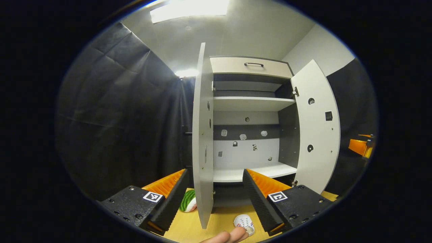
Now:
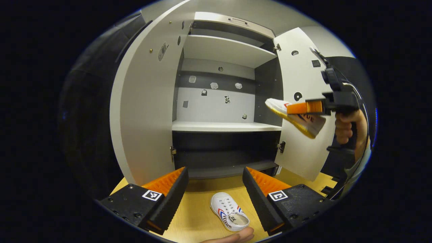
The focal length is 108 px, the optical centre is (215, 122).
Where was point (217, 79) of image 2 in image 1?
[245, 130]
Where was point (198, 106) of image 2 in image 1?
[231, 155]
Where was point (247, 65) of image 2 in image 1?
[271, 110]
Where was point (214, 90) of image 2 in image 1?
[243, 141]
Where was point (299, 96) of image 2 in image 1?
[311, 148]
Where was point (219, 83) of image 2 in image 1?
[247, 134]
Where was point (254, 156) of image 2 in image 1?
hidden
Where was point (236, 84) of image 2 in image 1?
[262, 132]
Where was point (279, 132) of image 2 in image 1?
[294, 174]
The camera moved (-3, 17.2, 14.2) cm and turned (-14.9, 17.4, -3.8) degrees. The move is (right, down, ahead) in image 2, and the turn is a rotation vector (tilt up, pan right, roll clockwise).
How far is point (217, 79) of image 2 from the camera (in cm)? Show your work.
Same point in image 1: (245, 130)
Lens distortion: too large to triangulate
Depth ~ 62.9 cm
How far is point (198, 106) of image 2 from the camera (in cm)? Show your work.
Same point in image 1: (231, 155)
Lens distortion: too large to triangulate
Depth ~ 63.3 cm
